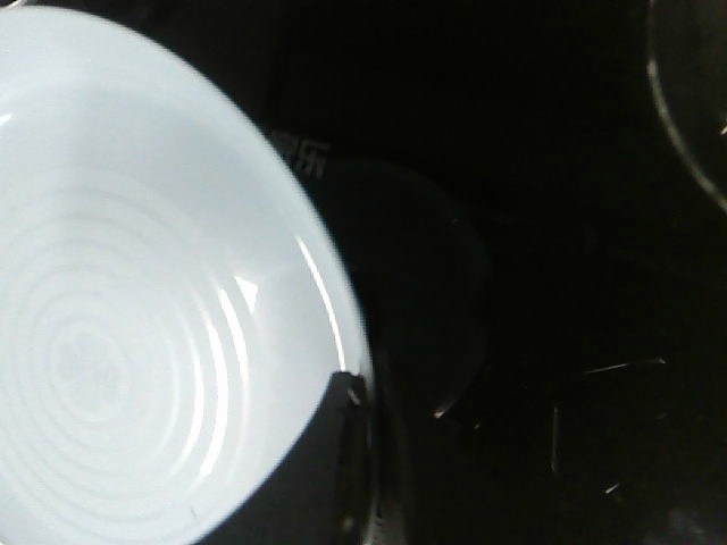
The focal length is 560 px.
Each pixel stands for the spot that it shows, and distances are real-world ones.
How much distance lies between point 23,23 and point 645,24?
0.637 feet

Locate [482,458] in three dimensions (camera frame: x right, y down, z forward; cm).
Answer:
(4.8, 7.7, 21.9)

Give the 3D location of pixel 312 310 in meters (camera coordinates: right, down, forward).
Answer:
(-0.011, 0.012, 0.128)

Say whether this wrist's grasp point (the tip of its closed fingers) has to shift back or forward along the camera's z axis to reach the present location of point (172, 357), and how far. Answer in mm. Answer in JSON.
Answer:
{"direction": "forward", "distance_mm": 23}

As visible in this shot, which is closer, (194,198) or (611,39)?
(194,198)

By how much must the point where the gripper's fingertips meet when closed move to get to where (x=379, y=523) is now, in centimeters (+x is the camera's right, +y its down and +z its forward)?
(0.1, 1.7, -1.2)

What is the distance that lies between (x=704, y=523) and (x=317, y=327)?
0.17 meters

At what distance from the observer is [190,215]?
13.6 cm

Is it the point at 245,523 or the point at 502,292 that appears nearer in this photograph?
the point at 245,523

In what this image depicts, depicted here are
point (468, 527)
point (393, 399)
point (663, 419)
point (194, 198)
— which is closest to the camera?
point (468, 527)

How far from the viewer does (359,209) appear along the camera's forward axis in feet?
0.76

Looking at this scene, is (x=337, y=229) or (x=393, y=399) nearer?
(x=393, y=399)

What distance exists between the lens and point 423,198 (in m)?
0.22

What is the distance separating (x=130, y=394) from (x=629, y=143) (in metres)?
0.18

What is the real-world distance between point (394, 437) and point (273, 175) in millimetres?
68

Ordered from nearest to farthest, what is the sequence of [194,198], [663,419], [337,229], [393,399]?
[393,399] < [194,198] < [663,419] < [337,229]

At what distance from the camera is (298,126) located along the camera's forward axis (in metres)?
0.24

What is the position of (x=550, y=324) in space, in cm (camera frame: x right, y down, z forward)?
(7.1, 2.4, 21.1)

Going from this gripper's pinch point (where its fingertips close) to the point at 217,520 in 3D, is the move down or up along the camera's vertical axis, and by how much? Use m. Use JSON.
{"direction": "down", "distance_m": 0.032}

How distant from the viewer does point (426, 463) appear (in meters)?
0.08

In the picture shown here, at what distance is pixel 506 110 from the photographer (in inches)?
8.45

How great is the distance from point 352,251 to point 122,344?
110 mm

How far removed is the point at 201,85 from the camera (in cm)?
12.6

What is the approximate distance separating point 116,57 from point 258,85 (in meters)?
0.12

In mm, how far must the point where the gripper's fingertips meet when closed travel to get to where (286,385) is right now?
26

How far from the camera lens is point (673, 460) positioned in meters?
0.20

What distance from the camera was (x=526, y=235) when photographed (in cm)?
21.3
